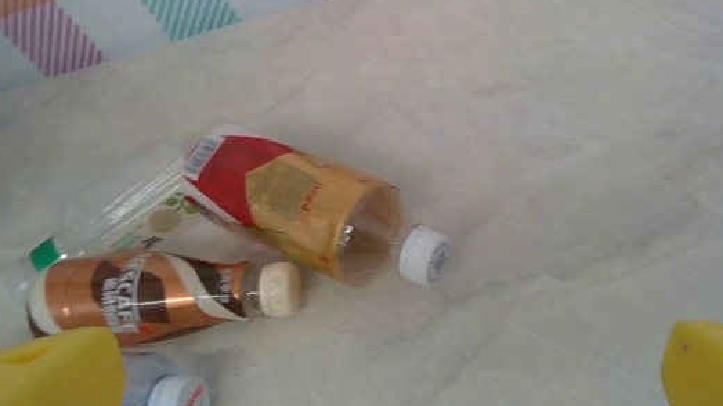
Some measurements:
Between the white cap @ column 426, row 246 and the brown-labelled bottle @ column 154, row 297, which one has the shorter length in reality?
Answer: white cap
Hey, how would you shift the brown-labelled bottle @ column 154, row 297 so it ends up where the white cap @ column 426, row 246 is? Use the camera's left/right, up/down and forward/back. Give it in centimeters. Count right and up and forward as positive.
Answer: [15.8, 3.6, -2.8]
